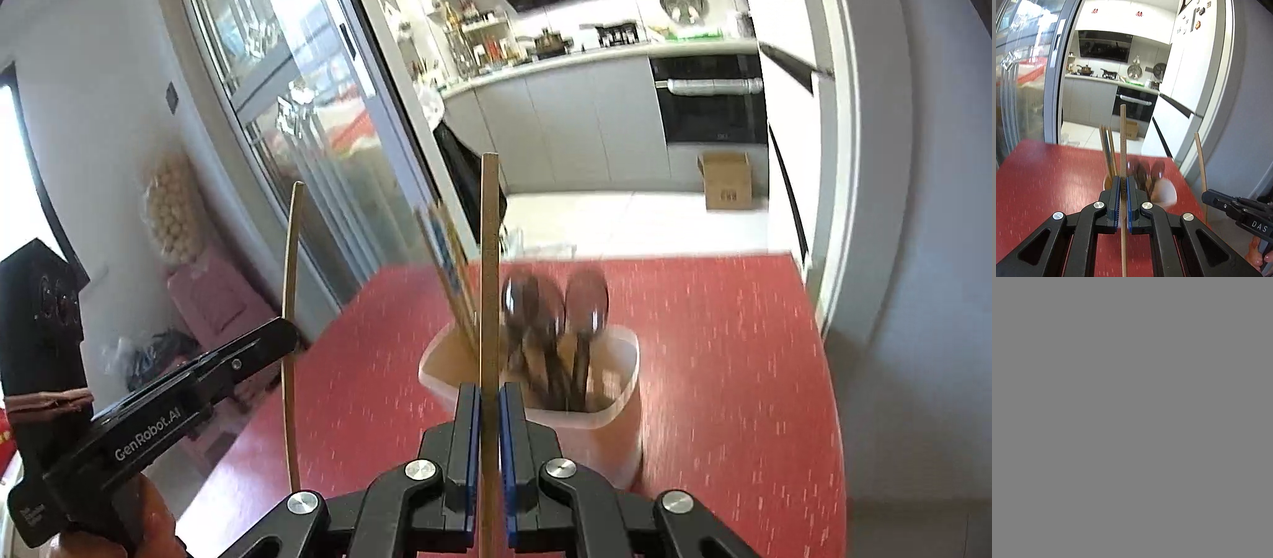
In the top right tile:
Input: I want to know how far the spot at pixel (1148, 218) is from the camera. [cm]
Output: ~6.8 centimetres
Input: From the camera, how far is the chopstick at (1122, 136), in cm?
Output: ~13.9 centimetres
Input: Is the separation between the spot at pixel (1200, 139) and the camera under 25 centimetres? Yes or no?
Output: No
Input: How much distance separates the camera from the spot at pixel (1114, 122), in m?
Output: ~2.014 metres
